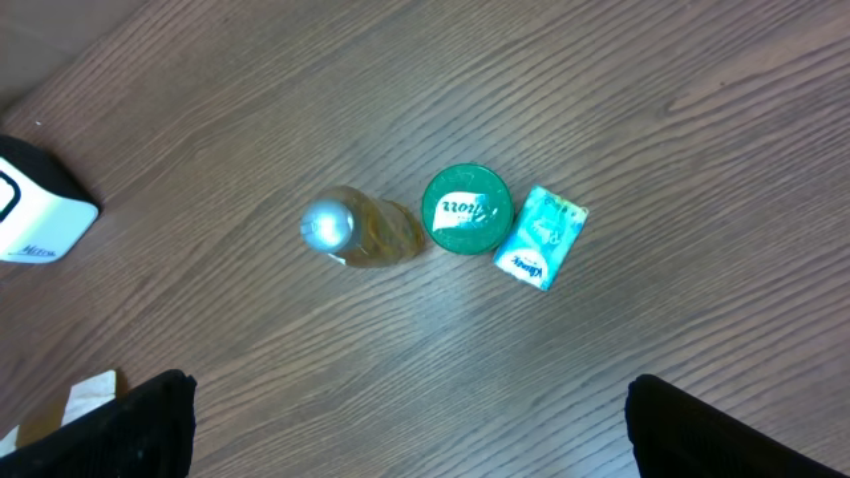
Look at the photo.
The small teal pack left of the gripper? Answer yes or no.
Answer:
no
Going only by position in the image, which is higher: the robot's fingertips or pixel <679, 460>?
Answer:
the robot's fingertips
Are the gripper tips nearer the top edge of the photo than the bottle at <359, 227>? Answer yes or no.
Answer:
no
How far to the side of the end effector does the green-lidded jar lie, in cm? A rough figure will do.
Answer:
right by 3 cm
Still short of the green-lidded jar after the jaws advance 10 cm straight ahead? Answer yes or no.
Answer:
yes
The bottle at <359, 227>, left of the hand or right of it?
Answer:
left
